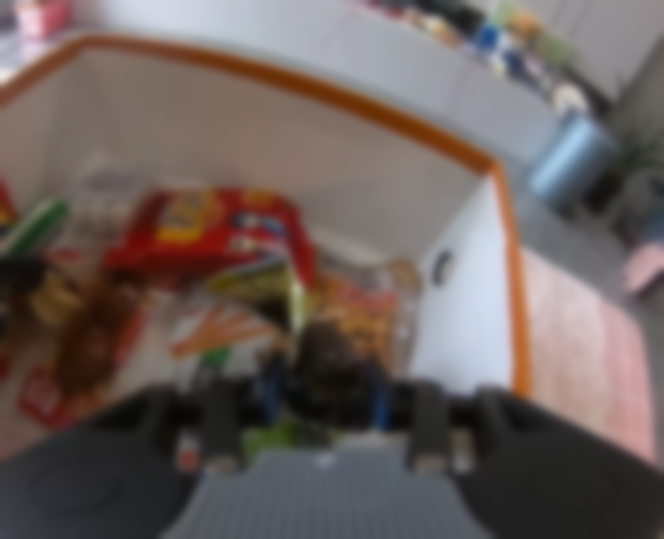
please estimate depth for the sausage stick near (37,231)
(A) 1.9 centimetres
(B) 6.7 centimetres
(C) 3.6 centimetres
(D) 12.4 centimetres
(D) 12.4 centimetres
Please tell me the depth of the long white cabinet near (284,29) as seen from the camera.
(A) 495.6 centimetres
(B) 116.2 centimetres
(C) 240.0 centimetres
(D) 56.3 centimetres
(B) 116.2 centimetres
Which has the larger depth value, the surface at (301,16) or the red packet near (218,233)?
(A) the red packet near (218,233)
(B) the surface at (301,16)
(B) the surface at (301,16)
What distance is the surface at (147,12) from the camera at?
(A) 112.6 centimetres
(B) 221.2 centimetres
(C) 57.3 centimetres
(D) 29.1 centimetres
(A) 112.6 centimetres
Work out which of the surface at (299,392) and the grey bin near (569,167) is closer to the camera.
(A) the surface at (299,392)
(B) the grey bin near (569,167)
(A) the surface at (299,392)
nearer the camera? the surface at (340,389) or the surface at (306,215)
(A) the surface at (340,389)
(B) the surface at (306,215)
(A) the surface at (340,389)
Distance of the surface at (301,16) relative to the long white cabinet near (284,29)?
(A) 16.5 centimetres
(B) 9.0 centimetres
(B) 9.0 centimetres
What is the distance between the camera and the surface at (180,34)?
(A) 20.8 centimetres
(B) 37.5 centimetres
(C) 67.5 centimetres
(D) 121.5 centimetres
(D) 121.5 centimetres
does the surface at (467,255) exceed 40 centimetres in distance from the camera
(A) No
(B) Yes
(A) No
